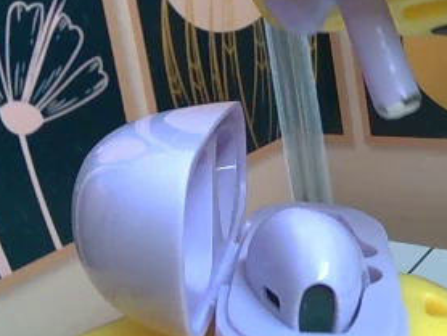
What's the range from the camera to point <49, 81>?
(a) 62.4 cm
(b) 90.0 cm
(a) 62.4 cm
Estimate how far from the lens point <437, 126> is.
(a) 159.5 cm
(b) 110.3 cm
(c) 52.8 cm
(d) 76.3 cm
(d) 76.3 cm
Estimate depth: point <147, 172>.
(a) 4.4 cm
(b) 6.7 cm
(b) 6.7 cm
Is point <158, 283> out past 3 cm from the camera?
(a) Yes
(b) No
(a) Yes
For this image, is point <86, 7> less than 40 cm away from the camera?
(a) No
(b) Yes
(a) No
